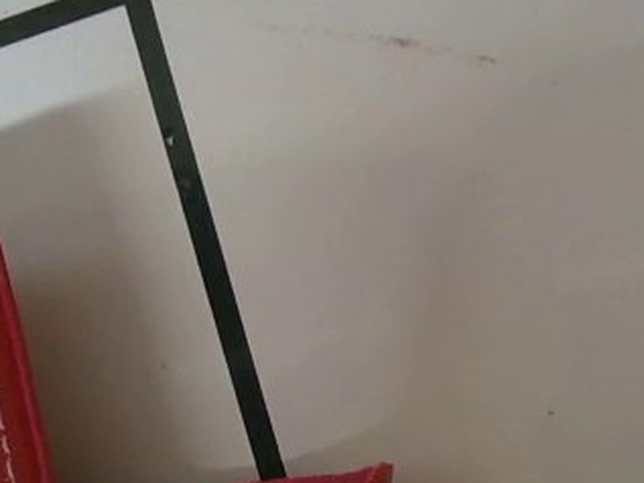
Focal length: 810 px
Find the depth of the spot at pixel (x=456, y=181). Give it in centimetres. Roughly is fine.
11 cm

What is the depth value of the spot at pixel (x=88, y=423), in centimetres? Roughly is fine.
12 cm

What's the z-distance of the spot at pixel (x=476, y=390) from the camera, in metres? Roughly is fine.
0.11 m

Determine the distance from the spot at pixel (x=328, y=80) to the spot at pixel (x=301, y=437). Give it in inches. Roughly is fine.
2 in

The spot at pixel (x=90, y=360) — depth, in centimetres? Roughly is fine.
12 cm

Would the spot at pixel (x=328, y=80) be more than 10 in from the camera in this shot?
no

